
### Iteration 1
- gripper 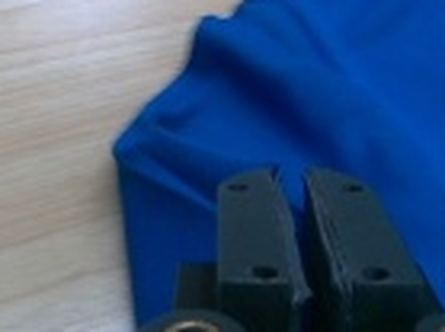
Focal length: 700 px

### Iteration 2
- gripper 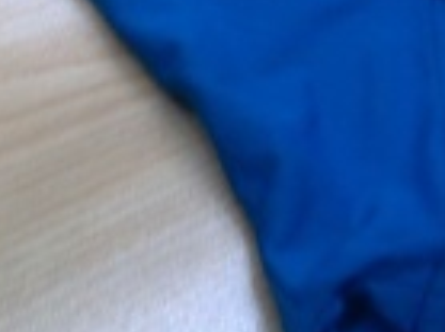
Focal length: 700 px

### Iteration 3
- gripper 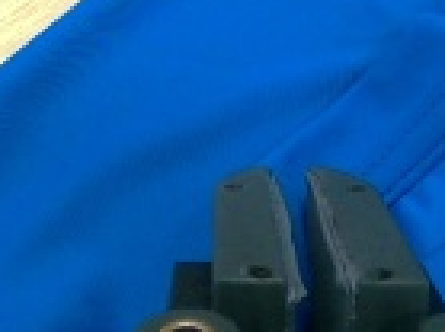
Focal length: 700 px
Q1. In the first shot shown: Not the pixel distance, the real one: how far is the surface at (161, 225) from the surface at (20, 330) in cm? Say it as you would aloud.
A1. Three centimetres

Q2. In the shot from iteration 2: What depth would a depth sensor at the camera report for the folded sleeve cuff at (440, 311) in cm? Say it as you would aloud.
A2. Fourteen centimetres

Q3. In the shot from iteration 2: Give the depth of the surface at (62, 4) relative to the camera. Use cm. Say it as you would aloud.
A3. Twenty centimetres

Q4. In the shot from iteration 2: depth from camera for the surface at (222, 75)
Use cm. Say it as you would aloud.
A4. Eighteen centimetres

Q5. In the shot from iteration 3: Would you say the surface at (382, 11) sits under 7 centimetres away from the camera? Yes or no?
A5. No

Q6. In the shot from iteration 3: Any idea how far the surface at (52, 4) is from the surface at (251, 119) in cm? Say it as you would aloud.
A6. Six centimetres

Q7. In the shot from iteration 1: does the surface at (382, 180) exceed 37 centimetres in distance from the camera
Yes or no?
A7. No

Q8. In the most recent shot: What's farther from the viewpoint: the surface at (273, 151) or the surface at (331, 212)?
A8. The surface at (273, 151)

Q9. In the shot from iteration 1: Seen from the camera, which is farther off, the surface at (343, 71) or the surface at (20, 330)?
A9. The surface at (343, 71)

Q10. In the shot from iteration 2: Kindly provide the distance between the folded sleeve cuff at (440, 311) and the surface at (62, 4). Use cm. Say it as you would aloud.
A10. Thirteen centimetres

